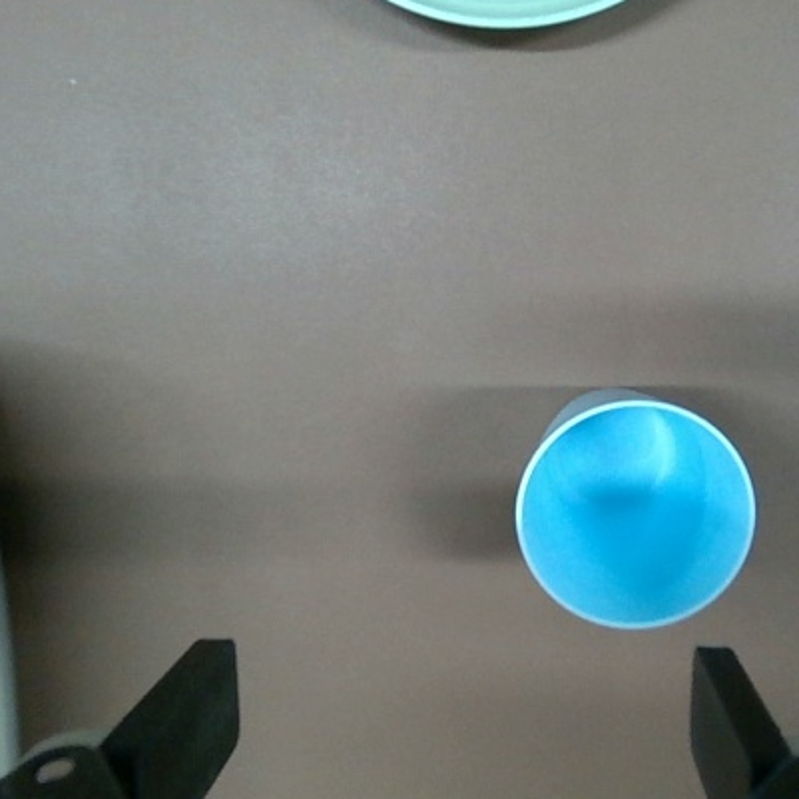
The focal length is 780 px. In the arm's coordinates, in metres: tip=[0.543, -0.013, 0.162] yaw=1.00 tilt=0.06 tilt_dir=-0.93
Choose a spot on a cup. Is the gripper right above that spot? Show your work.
Cup: pixel (634, 495)
Spot straight below the gripper: (499, 482)
Gap right in the picture ≈ 0.058 m
Gap up in the picture ≈ -0.005 m
Picture right, in the arm's axes = (cos(yaw), sin(yaw)) = (cos(1.00), sin(1.00)) = (0.540, 0.841)
Picture up, in the arm's axes = (-sin(yaw), cos(yaw)) = (-0.841, 0.540)
Move = gap right × picture right + gap up × picture up = 0.058 × (0.540, 0.841) + (-0.005) × (-0.841, 0.540) = (0.036, 0.046) m
Target = tip + move = (0.543, -0.013) + (0.036, 0.046) = (0.579, 0.033) m
Length of the move = √(0.036² + 0.046²) = 0.058 m
Lined up (within 0.02 m)? 0.058 ≥ 0.02, so no
